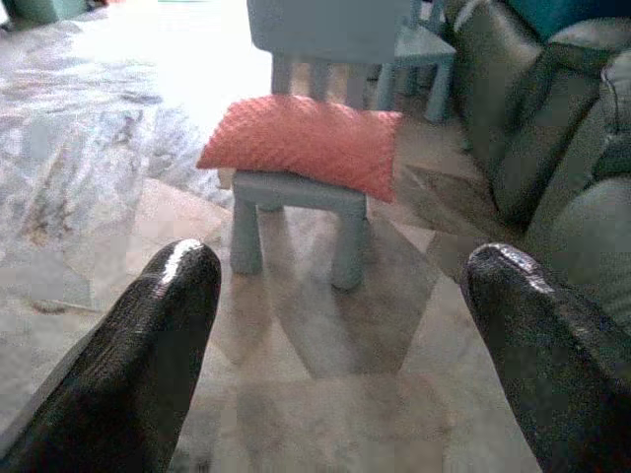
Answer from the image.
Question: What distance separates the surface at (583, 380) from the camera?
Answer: Around 6.4 centimetres

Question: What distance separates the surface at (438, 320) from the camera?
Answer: Around 98.7 centimetres

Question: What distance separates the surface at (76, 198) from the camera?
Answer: Around 124.6 centimetres

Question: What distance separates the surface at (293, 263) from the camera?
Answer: Around 109.3 centimetres

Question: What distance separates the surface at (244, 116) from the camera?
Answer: Around 91.5 centimetres

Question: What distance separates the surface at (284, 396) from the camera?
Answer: Around 84.6 centimetres

